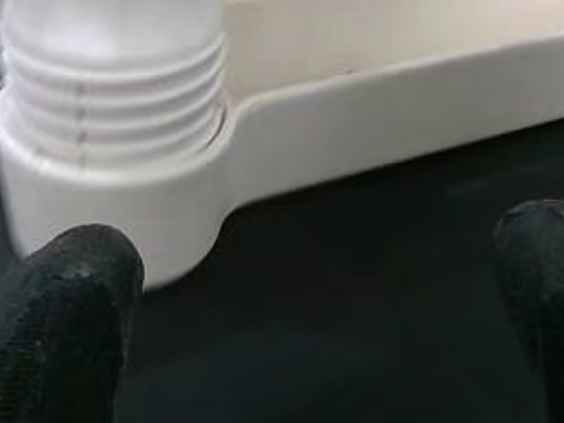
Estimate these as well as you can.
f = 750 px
1. Depth comparison between the spot at pixel column 182, row 182 and the spot at pixel column 48, row 350: which is farther?
The spot at pixel column 182, row 182.
2. Who's farther from the camera here, the spot at pixel column 295, row 152 or the spot at pixel column 198, row 171?
The spot at pixel column 295, row 152.
3. Where along the depth axis is the round corner socket near column 108, row 184, counting from the camera?
0.165 m.
4. How far is it from the spot at pixel column 297, row 246 over to the round corner socket near column 108, row 184?
0.068 m.
5. Tell me if the spot at pixel column 297, row 246 is beyond 0.3 m from the camera.
No.
6. Tell me the distance from the camera to the spot at pixel column 136, row 151.
0.163 m.
